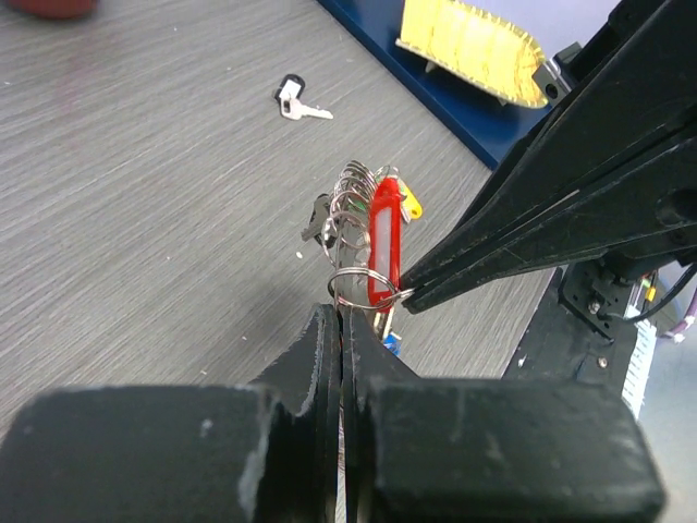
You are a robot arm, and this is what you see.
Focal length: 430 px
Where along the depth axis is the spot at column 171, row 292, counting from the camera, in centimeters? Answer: 28.8 cm
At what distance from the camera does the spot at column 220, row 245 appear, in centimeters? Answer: 31.7 cm
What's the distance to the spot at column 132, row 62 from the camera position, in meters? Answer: 0.368 m
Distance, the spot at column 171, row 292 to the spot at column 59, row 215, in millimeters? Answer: 92 mm
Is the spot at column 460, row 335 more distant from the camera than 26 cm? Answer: yep
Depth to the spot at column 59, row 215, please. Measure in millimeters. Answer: 285 mm
